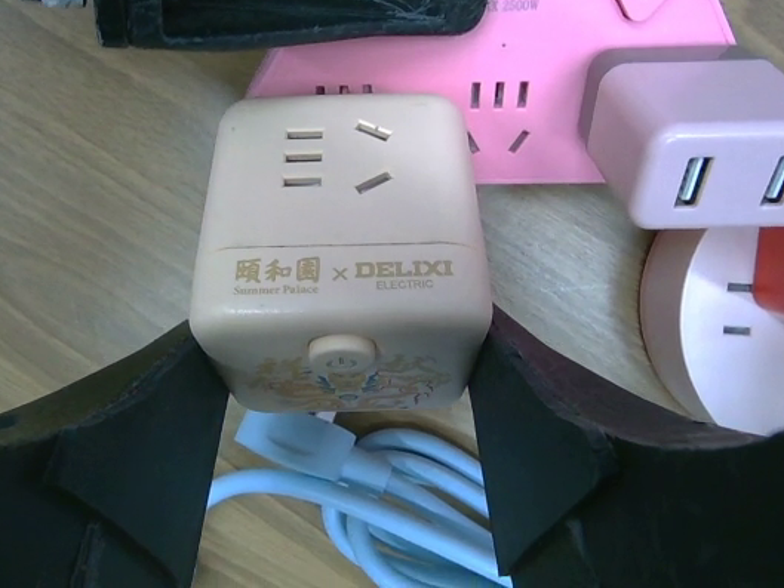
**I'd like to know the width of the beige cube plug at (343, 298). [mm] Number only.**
55

